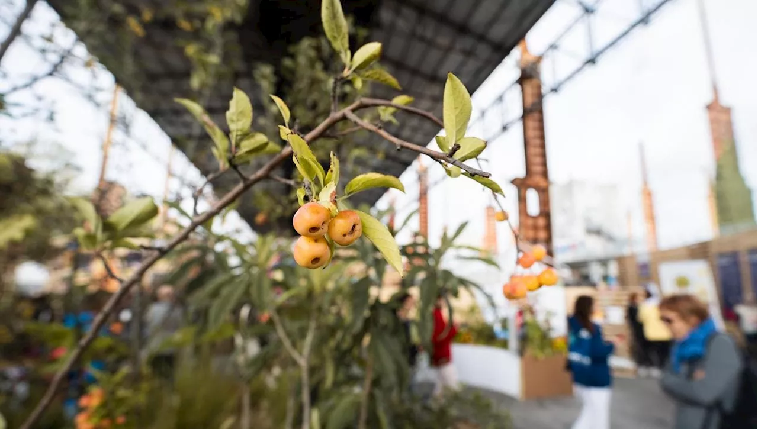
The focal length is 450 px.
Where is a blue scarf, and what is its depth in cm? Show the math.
Location: (692, 344)
Opposite edges: (671, 367), (712, 319)
Apparent span = √((712 − 671)² + (367 − 319)²) = 63 px
Actual span ≈ 36.2 cm
Distance from the camera = focal length × actual span ÷ apparent span = 450 × 36.2 ÷ 63 = 258.6 cm
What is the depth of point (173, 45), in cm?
351.4
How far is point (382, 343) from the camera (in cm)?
154.0
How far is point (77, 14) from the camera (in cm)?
205.4
